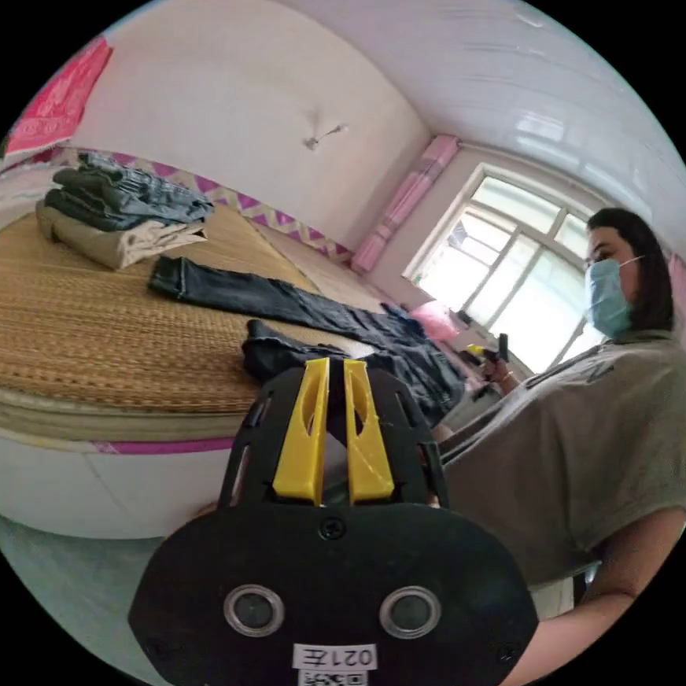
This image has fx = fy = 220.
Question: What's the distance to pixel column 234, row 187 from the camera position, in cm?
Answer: 208.5 cm

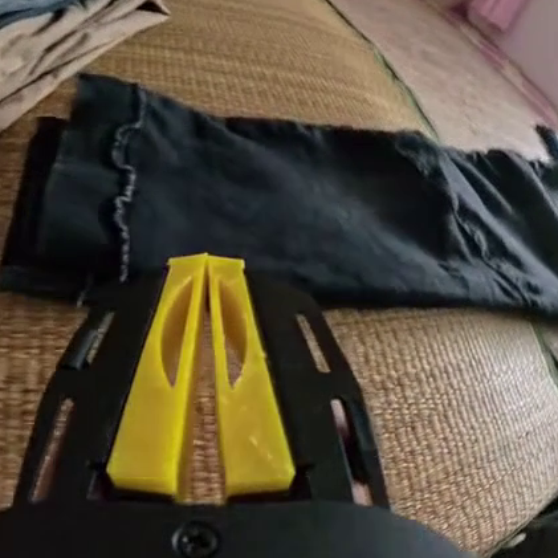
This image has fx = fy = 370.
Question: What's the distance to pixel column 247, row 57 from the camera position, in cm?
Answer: 54.9 cm

